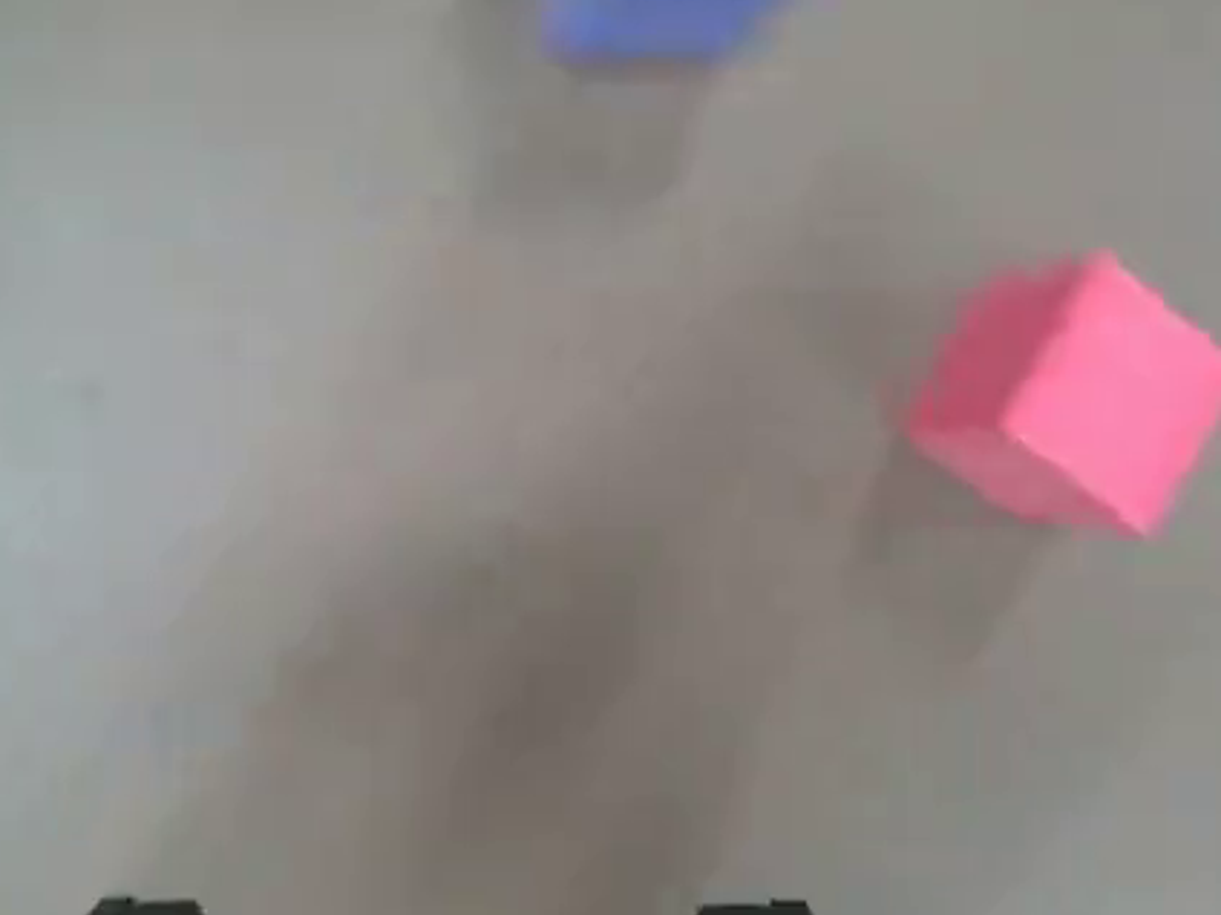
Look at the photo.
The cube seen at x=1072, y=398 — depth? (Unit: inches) 12.8 inches
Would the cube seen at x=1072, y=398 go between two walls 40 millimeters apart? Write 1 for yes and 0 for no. 0
